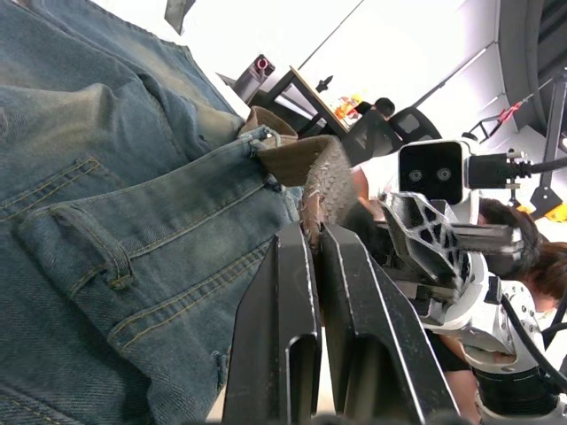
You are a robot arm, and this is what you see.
Depth reading at the point at (214, 114)? Tell me briefly.
Somewhere near 17.9 in.

what is distance of the point at (174, 150) to the camera
Answer in a sentence.
It's roughly 12.0 in from the lens.

How far off is the point at (179, 320) from whoever took this picture? Tell me briefly.
7.4 in from the camera.

Using depth, how far is the point at (179, 320) from the point at (480, 341)? Tell me briefly.
7.7 in or so.

From the camera's point of view, is the point at (168, 287) more than 5 in away? Yes or no?
Yes.

Between the point at (249, 191) and the point at (499, 328), which is further from where the shot was taken? Tell me briefly.
Probably the point at (249, 191).

